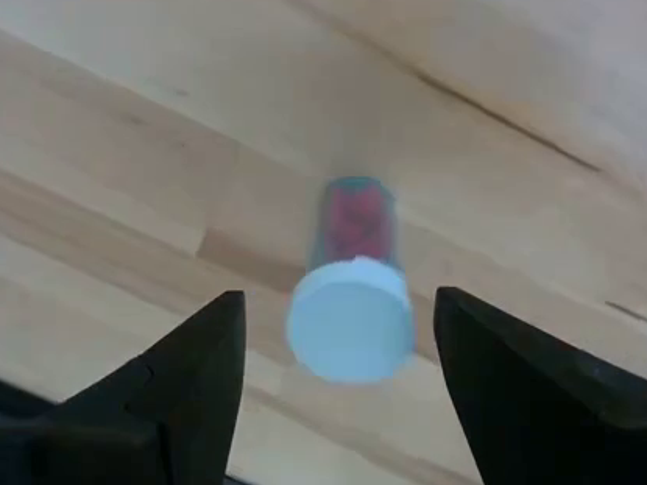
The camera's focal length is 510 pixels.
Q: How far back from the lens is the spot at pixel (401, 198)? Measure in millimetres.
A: 153 millimetres
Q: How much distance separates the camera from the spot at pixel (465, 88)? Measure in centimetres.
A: 13.6 centimetres
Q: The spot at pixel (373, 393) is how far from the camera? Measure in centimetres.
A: 19.1 centimetres
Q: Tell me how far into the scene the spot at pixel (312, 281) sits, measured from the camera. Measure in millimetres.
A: 96 millimetres
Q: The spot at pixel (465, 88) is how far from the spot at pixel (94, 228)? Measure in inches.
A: 5.1 inches
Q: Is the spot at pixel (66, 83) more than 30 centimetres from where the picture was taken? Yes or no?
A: no
